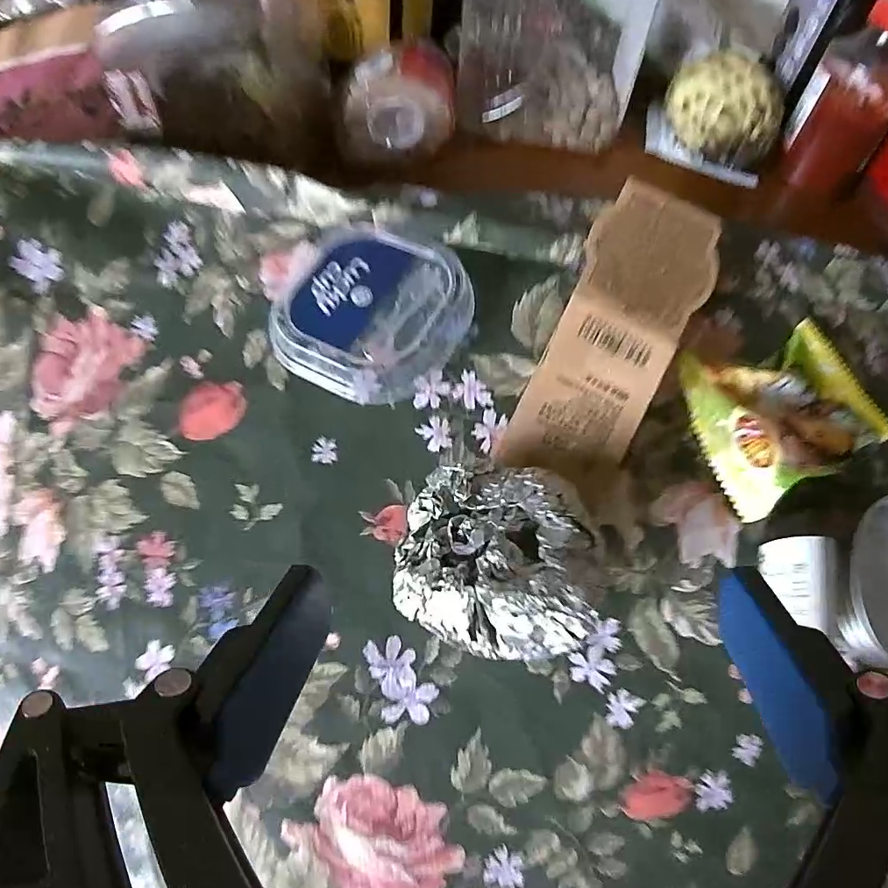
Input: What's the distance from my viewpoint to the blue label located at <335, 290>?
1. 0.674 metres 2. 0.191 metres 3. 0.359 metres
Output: 2
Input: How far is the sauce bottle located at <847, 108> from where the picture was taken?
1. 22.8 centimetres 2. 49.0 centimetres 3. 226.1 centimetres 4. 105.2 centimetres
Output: 1
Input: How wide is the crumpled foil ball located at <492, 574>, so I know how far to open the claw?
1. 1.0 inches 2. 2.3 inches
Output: 2
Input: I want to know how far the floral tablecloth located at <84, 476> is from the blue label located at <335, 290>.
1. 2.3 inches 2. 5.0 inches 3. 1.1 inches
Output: 2
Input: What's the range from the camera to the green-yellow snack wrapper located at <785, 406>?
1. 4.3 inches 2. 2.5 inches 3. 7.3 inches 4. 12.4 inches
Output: 3
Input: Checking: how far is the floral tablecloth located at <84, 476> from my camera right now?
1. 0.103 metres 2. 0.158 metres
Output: 2
